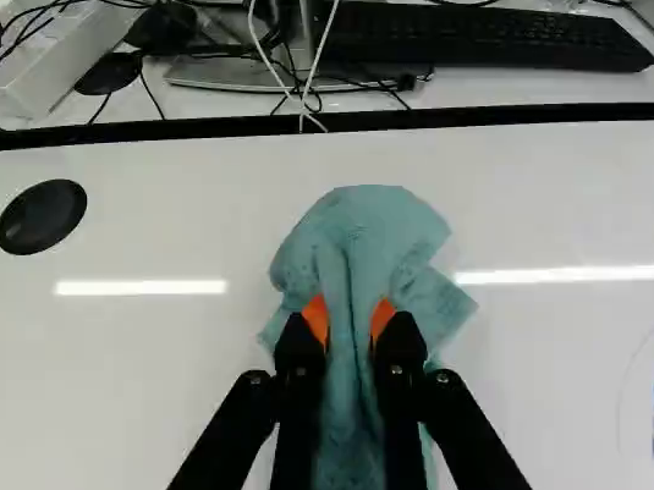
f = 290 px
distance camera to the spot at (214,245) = 28.6cm
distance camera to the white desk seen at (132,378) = 23.5cm
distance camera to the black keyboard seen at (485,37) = 35.8cm
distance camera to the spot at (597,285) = 24.0cm
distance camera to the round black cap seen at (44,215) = 31.0cm
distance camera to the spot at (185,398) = 22.5cm
